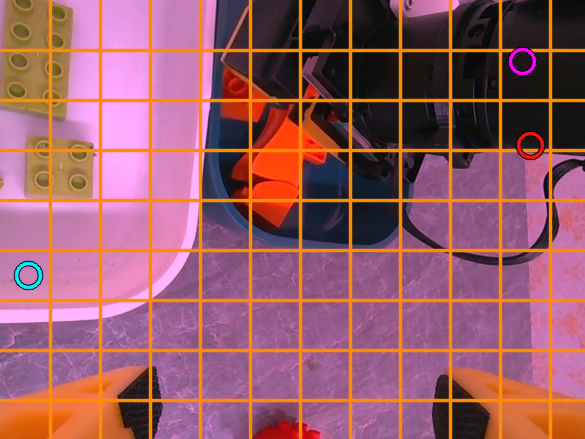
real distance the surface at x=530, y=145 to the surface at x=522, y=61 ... 32 millimeters.
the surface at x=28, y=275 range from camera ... 222 millimeters.
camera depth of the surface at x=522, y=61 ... 142 millimeters.
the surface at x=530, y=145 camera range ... 156 millimeters.
